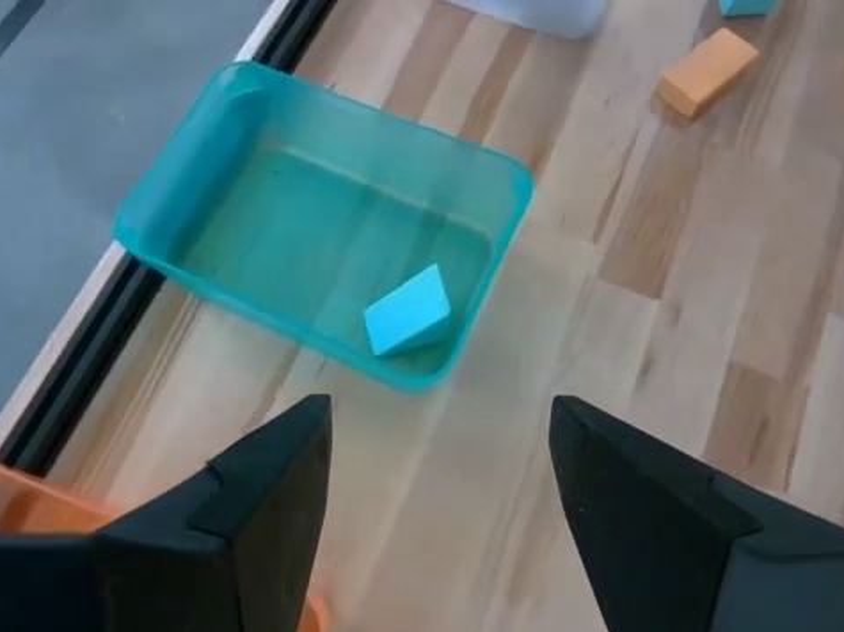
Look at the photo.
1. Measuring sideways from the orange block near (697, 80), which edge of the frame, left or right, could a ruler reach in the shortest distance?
Right
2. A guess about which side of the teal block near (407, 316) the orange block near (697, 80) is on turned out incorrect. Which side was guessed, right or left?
Left
